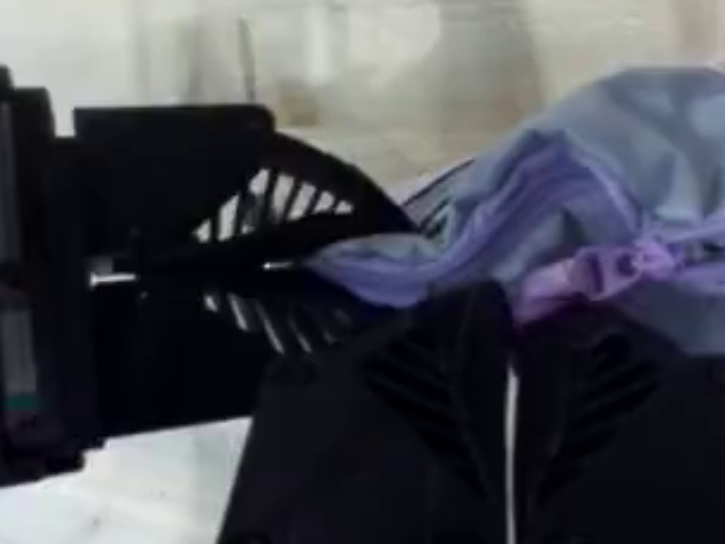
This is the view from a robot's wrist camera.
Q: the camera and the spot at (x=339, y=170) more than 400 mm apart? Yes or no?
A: No.
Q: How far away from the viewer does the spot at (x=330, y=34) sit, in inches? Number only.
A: 14.0
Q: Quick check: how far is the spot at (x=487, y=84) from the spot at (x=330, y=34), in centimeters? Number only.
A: 7.4
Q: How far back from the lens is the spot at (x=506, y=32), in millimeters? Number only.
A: 312
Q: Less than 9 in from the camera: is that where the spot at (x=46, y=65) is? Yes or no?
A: No.
